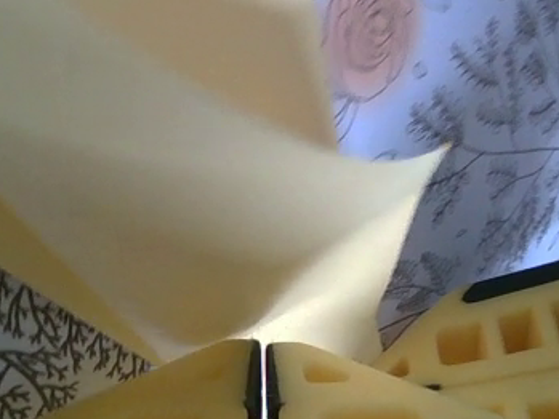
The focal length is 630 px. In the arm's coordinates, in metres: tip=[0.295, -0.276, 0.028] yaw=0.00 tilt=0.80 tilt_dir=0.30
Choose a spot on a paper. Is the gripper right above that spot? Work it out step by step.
Paper: pixel (55, 45)
Spot straight below the gripper: (217, 342)
Error right in the picture ≈ -0.024 m
Error up in the picture ≈ 0.050 m
Picture right, in the arm's axes = (cos(yaw), sin(yaw)) = (cos(0.00), sin(0.00)) = (1.000, 0.000)
Picture up, in the arm's axes = (-sin(yaw), cos(yaw)) = (0.000, 1.000)
Move = error right × picture right + error up × picture up = -0.024 × (1.000, 0.000) + 0.050 × (0.000, 1.000) = (-0.024, 0.050) m
New position = tip + move = (0.295, -0.276) + (-0.024, 0.050) = (0.271, -0.226) m
Distance to move = √((-0.024)² + 0.050²) = 0.055 m
Lined up (within 0.02 m)? 0.055 ≥ 0.02, so no
